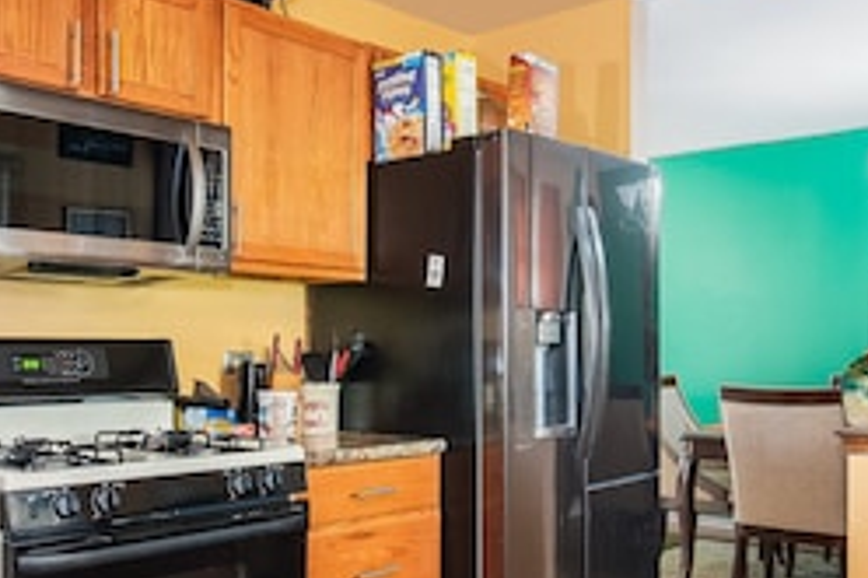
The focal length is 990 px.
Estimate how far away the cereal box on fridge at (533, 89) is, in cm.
333.6
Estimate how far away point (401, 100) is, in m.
3.11
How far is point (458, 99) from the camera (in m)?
3.15
